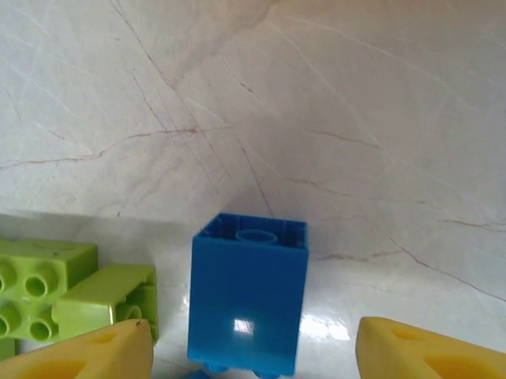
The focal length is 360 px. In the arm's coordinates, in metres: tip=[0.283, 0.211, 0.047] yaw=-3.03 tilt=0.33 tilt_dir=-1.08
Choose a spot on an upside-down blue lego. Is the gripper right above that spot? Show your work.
Upside-down blue lego: pixel (249, 293)
Spot straight below the gripper: (255, 328)
Error right in the image: about -0.001 m
Error up in the image: about 0.011 m
Image right, in the arm's axes = (cos(yaw), sin(yaw)) = (cos(-3.03), sin(-3.03)) = (-0.994, -0.111)
Image up, in the arm's axes = (-sin(yaw), cos(yaw)) = (0.111, -0.994)
Move = error right * image right + error up * image up = -0.001 * (-0.994, -0.111) + 0.011 * (0.111, -0.994) = (0.002, -0.011) m
Goal = tip + move = (0.283, 0.211) + (0.002, -0.011) = (0.285, 0.200) m
Distance to move = sqrt(0.002^2 + (-0.011)^2) = 0.011 m
Lined up (within 0.02 m)? 0.011 < 0.02, so yes
